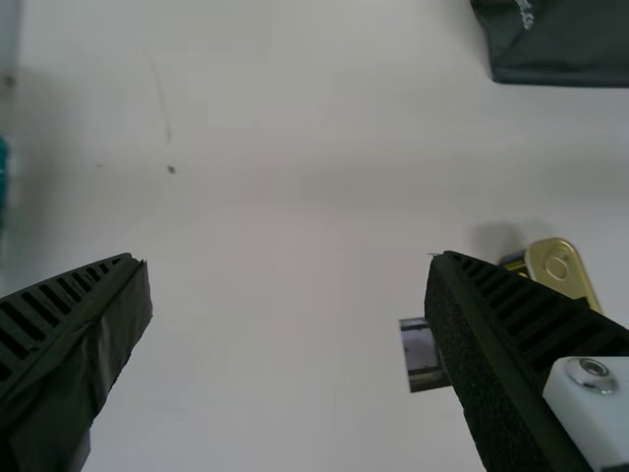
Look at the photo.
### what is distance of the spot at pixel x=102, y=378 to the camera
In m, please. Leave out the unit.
0.086

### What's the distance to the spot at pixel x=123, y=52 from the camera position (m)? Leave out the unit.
0.365

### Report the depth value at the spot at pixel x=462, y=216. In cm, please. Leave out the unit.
38.0

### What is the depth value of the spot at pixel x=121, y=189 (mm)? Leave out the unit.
326

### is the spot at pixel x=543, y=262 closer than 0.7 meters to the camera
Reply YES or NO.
YES

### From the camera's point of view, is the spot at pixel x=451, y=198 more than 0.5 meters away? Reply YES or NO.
NO

